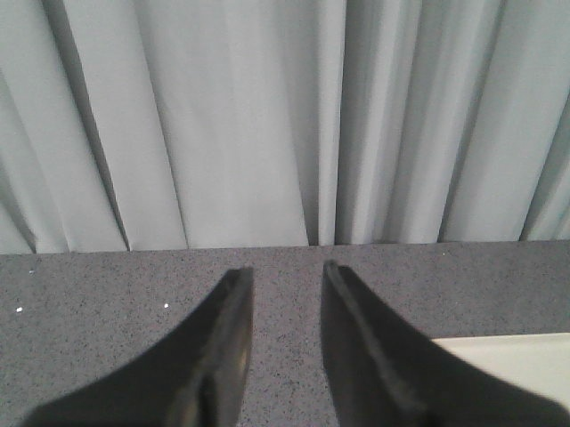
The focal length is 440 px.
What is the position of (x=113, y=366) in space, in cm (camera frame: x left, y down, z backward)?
(19.4, 19.4, -49.6)

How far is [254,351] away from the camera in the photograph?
518 millimetres

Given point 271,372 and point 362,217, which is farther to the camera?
point 362,217

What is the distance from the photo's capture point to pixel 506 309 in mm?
585

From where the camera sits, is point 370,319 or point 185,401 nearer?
point 185,401

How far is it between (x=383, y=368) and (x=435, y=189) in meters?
0.625

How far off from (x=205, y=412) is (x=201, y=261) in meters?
0.602

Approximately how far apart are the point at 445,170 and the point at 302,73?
0.255 meters

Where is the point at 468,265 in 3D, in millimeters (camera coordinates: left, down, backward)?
(-274, 108, -662)

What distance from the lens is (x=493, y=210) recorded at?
2.294 ft

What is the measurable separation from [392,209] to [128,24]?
471 mm

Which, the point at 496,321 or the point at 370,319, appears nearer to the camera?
the point at 370,319

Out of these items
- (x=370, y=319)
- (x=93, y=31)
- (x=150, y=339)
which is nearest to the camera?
(x=370, y=319)

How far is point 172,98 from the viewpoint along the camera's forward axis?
573 millimetres

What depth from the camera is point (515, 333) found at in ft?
1.804

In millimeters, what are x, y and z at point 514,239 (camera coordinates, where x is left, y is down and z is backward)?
(-375, 75, -722)

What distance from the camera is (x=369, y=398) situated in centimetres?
7.7

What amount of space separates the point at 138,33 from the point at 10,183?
28.8 cm

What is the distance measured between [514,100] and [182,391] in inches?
26.04

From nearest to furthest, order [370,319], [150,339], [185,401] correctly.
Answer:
[185,401], [370,319], [150,339]

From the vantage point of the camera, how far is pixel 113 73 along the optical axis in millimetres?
520

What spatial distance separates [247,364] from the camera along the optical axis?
0.106 meters

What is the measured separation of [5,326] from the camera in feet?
1.781
